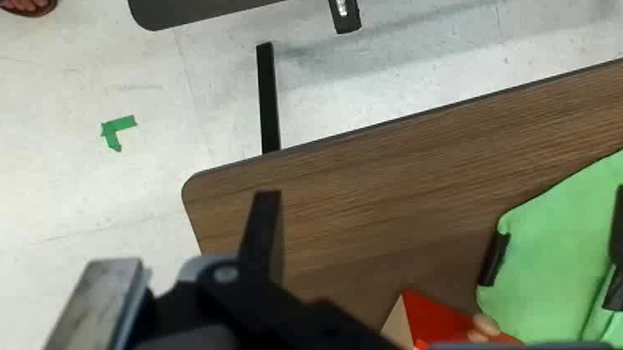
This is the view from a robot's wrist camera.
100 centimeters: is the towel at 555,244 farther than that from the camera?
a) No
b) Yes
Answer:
a)
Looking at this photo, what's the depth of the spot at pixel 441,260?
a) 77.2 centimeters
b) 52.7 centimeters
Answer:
b)
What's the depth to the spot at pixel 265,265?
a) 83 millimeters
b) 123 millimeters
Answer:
b)
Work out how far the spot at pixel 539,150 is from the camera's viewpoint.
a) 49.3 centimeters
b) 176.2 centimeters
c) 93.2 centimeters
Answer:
a)
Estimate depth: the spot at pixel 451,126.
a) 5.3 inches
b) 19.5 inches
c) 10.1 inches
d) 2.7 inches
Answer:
b)
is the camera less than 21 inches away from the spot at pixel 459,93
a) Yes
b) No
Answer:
b)
